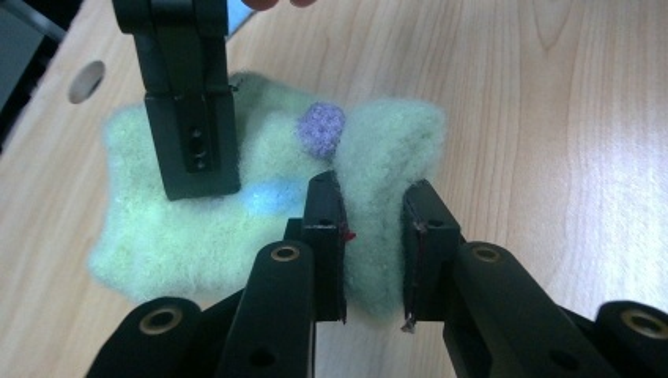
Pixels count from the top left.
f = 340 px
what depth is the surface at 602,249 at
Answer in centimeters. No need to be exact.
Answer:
14 cm.
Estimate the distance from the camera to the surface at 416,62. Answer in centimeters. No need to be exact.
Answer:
20 cm.
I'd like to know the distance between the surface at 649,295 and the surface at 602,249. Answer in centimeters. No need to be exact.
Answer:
2 cm.
